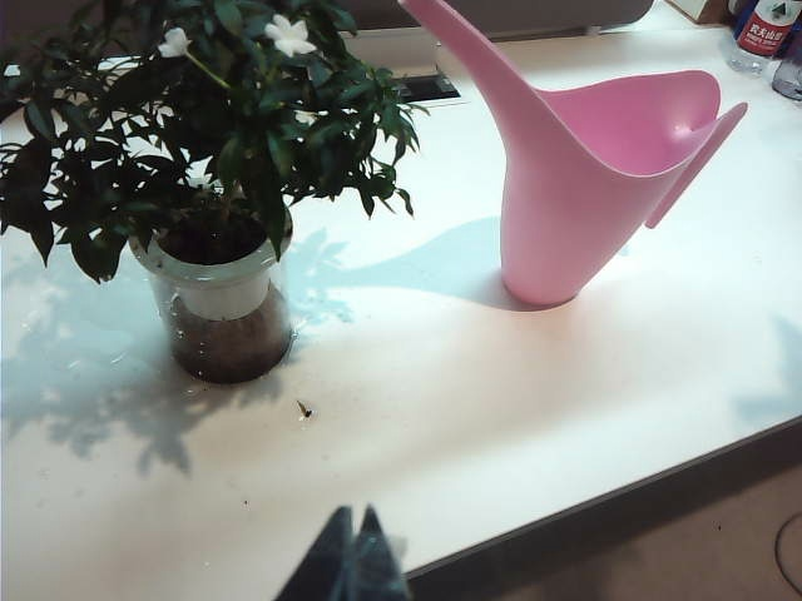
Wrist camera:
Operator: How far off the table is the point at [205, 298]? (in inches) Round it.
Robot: 4in
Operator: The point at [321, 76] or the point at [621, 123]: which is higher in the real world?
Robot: the point at [321, 76]
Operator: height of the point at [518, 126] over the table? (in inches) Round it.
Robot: 8in
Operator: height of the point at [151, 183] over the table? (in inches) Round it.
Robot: 8in
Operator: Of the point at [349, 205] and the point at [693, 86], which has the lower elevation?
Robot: the point at [349, 205]
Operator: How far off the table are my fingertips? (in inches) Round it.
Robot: 13in
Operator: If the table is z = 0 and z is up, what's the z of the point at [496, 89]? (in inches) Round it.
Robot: 9in
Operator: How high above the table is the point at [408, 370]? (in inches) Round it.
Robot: 0in
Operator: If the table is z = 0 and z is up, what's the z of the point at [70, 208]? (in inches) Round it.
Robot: 8in
